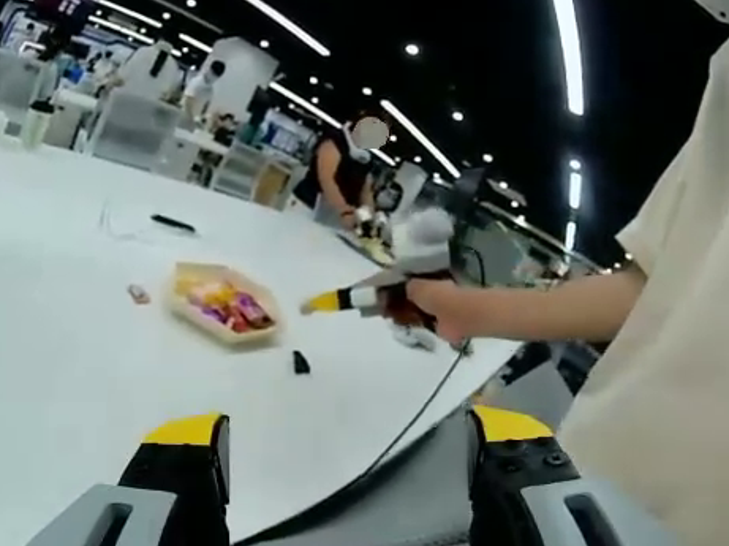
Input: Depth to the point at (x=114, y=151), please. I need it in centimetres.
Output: around 132.7 centimetres
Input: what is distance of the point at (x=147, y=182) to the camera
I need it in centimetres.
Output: around 89.2 centimetres
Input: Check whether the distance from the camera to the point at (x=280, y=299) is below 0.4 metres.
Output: no
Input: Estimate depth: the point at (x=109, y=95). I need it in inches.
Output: around 43.9 inches
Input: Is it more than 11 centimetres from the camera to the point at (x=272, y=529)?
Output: yes
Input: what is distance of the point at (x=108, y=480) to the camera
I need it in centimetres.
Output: around 17.2 centimetres
